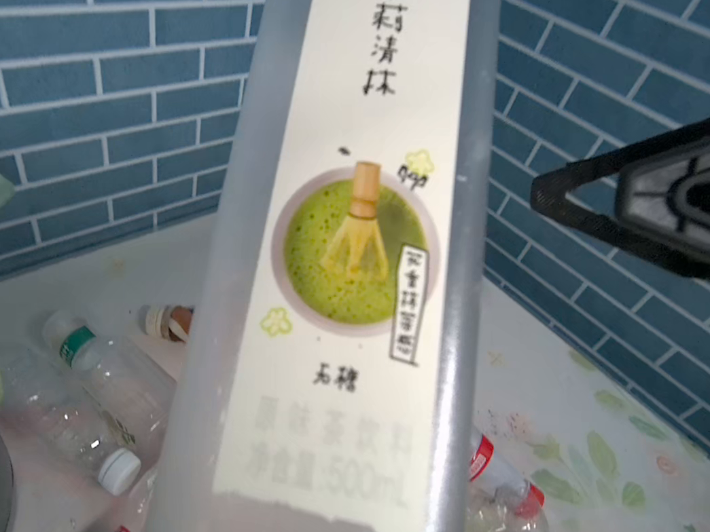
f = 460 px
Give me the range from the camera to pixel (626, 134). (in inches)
24.8 in.
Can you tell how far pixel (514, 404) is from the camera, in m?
0.576 m.
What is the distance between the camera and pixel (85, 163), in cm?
49.2 cm.
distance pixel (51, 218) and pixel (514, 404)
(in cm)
59.3 cm.
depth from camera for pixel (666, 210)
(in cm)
14.8 cm.
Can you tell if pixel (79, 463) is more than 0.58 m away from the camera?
No.
